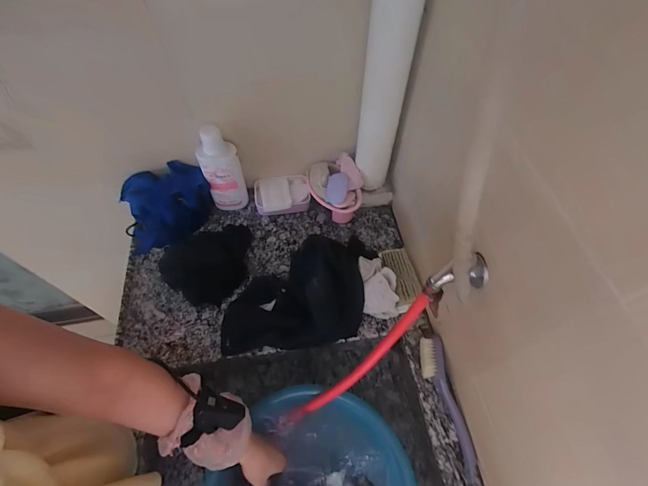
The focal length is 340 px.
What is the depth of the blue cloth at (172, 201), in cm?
74.2
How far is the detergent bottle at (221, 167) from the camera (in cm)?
72.5
